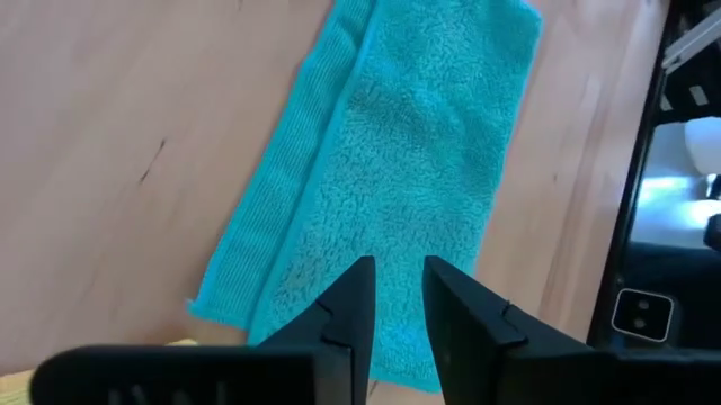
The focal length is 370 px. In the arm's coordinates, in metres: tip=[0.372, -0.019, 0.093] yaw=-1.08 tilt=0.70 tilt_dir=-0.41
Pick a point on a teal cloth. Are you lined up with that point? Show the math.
Teal cloth: at (383, 169)
Going straight down, the gripper lands at: (282, 252)
Gap right in the picture ≈ 0.062 m
Gap up in the picture ≈ 0.048 m
Picture right, in the arm's axes = (cos(yaw), sin(yaw)) = (cos(-1.08), sin(-1.08)) = (0.471, -0.882)
Picture up, in the arm's axes = (-sin(yaw), cos(yaw)) = (0.882, 0.471)
Move = gap right × picture right + gap up × picture up = 0.062 × (0.471, -0.882) + 0.048 × (0.882, 0.471) = (0.072, -0.032) m
Target = tip + move = (0.372, -0.019) + (0.072, -0.032) = (0.444, -0.051) m
Distance to move = √(0.072² + (-0.032)²) = 0.079 m
Lined up (within 0.02 m)? 0.079 ≥ 0.02, so no
